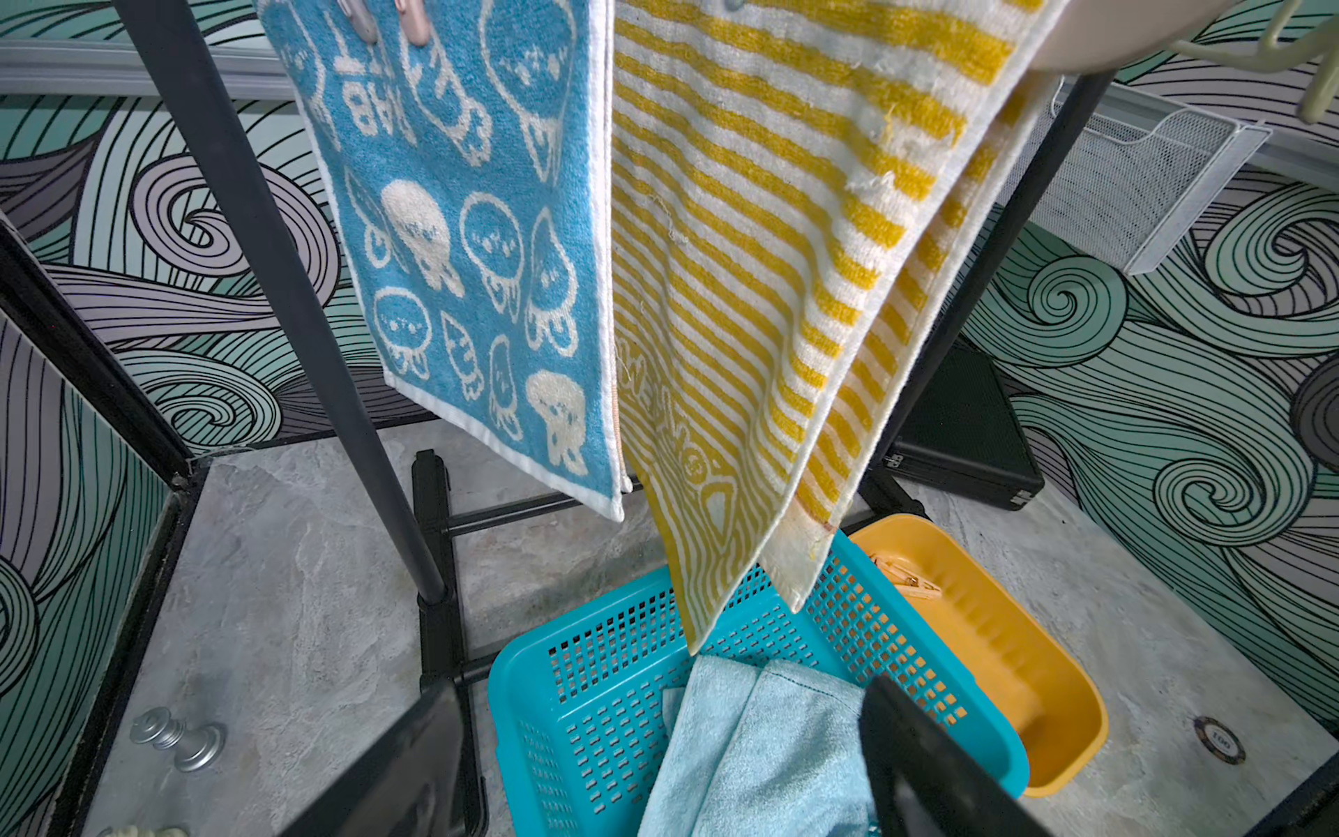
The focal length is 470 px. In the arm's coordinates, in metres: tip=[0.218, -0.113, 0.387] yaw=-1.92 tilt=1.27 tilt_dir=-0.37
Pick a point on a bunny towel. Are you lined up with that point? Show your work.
Bunny towel: at (464, 238)
Spot straight below the gripper: below the picture
Error right in the picture ~ -0.110 m
Error up in the picture ~ 0.226 m
Picture right, in the arm's axes = (cos(yaw), sin(yaw)) = (cos(-1.92), sin(-1.92)) = (-0.342, -0.940)
Picture up, in the arm's axes = (-sin(yaw), cos(yaw)) = (0.940, -0.342)
Move = error right * picture right + error up * picture up = -0.110 * (-0.342, -0.940) + 0.226 * (0.940, -0.342) = (0.250, 0.026) m
Goal = tip + move = (0.218, -0.113) + (0.250, 0.026) = (0.468, -0.087) m
Length of the move = sqrt(0.250**2 + 0.026**2) = 0.251 m
Lined up (within 0.02 m)? 0.251 >= 0.02, so no
